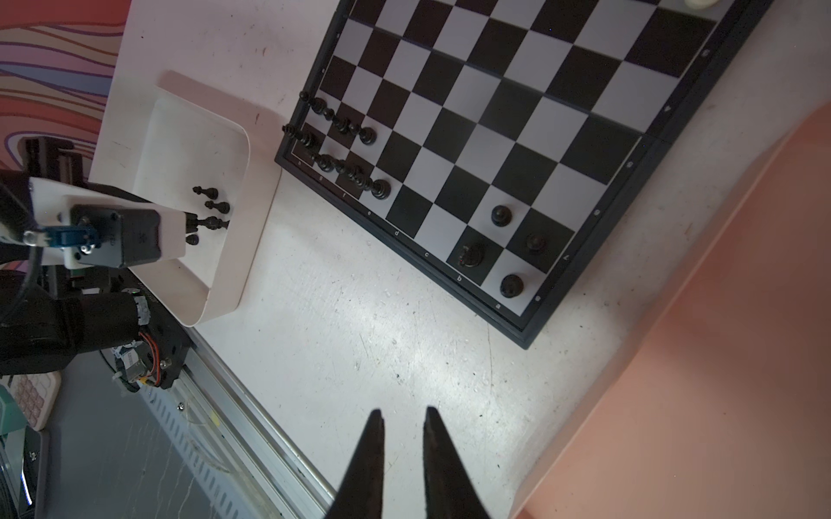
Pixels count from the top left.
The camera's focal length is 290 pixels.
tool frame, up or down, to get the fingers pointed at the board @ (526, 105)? In the tool frame, the vertical direction toward the board @ (526, 105) is up.
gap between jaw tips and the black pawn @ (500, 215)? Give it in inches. 4.6 inches, roughly.
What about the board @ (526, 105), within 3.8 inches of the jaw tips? Nope.
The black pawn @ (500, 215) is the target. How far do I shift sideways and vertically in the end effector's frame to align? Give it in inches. Shift 2.3 inches to the right and 1.3 inches up.
